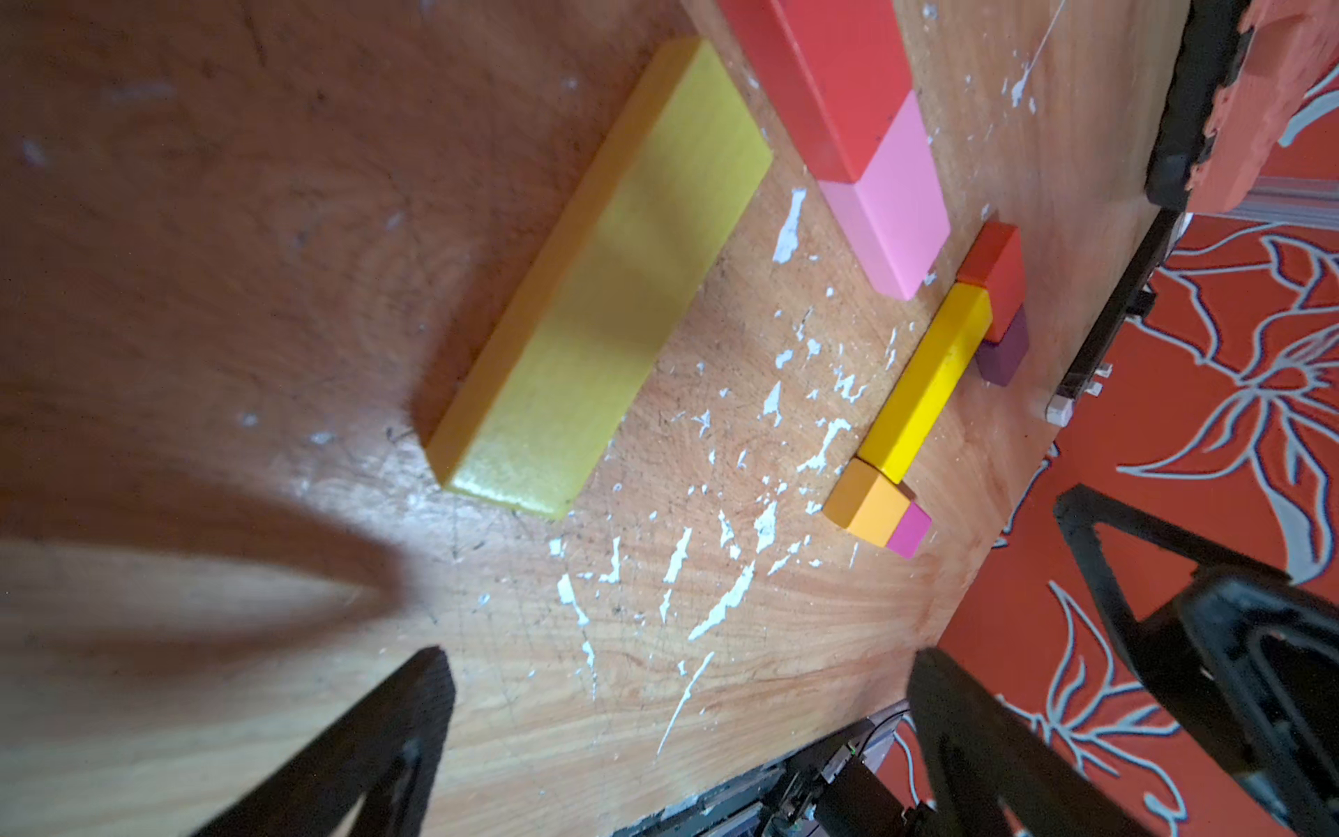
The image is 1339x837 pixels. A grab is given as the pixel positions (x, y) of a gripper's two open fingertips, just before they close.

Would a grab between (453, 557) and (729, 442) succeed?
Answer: No

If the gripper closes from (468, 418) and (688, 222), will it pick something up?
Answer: No

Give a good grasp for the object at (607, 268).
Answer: [[494, 202], [670, 349]]

